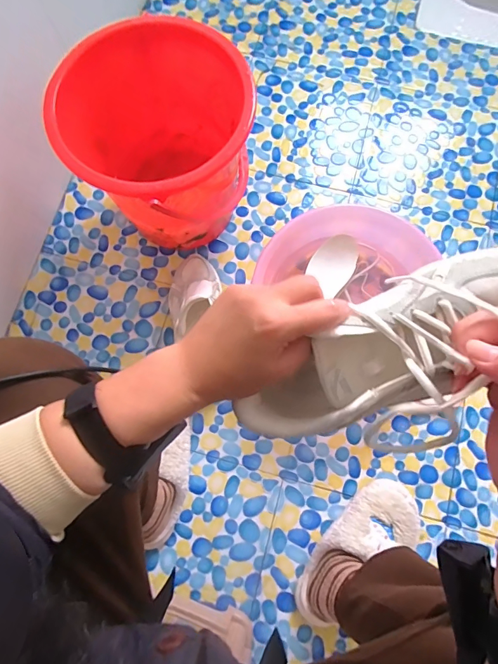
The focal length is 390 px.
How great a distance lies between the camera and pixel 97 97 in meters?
0.653

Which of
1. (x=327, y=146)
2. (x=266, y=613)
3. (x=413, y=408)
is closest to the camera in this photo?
(x=413, y=408)

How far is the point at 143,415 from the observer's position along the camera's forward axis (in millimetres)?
274

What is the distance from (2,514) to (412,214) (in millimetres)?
869

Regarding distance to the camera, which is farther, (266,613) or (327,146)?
(327,146)

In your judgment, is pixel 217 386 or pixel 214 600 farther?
pixel 214 600

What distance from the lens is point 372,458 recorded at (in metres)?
0.726

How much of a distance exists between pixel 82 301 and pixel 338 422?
2.212 feet

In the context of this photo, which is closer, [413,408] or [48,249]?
[413,408]

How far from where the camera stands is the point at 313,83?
0.912m

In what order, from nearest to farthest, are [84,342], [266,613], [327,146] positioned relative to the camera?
[266,613] < [84,342] < [327,146]

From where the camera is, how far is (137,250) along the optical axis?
0.826m

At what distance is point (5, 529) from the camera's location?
24.3cm

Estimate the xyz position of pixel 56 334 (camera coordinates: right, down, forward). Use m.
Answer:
(-0.389, 0.005, 0.788)

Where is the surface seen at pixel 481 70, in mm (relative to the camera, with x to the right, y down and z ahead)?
(550, -619, 919)

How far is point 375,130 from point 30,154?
0.727 meters

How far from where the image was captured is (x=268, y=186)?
33.91 inches

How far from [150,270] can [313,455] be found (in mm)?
492

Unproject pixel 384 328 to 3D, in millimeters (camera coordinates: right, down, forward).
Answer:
(96, -3, 275)

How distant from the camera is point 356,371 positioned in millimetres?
301

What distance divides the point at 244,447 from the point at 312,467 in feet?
0.430

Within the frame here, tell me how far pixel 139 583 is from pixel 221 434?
346mm

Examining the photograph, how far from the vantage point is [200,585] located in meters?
0.673
